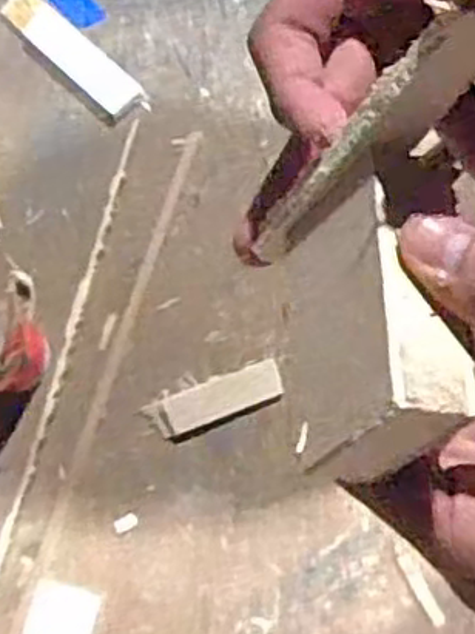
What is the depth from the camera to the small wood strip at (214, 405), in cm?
62.2
